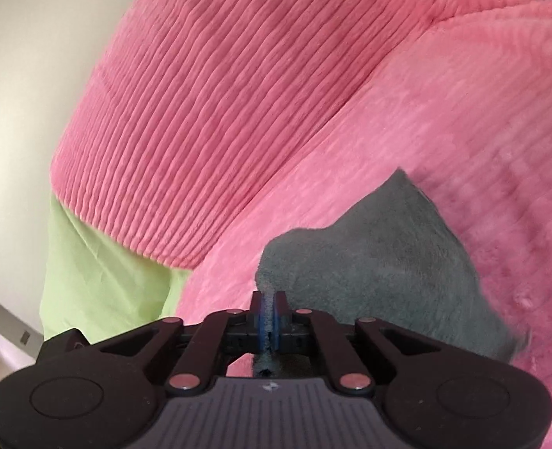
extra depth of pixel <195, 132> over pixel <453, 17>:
168 millimeters
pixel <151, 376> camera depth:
60 millimeters
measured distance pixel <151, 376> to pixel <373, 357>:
57 millimeters
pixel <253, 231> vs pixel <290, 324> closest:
pixel <290, 324>
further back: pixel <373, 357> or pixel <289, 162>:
pixel <289, 162>
